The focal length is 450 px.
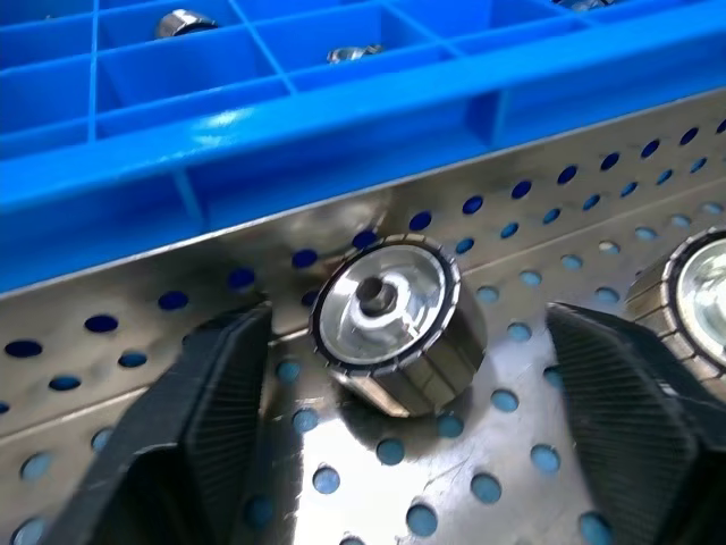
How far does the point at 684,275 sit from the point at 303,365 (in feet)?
0.29

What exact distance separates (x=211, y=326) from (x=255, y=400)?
0.02m

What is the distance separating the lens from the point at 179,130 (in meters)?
0.08

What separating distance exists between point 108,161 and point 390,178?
0.05 metres

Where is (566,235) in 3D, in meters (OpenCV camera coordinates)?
(0.064, -0.012, 0.137)

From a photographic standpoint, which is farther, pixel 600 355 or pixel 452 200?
pixel 452 200

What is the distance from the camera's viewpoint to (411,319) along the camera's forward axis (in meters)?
0.09

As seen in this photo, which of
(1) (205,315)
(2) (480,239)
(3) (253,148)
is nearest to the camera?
(3) (253,148)

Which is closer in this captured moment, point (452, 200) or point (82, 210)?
point (82, 210)

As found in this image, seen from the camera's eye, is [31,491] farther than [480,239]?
No

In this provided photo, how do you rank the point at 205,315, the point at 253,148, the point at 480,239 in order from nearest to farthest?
the point at 253,148, the point at 205,315, the point at 480,239

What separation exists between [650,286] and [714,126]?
0.212 feet

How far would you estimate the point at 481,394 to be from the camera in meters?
0.10

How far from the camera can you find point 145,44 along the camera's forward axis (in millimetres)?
150

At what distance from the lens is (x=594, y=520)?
8.6 cm

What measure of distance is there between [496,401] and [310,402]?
0.143 ft

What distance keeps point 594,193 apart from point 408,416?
8.6cm

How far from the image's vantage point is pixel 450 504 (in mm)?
89

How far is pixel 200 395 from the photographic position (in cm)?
6.4

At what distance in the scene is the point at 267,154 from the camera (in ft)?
0.29

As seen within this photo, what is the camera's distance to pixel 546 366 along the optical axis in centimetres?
10.8

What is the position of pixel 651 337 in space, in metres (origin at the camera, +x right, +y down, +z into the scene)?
(0.051, 0.011, 0.077)

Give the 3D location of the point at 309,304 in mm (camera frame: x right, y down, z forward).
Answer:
(-12, 7, 113)
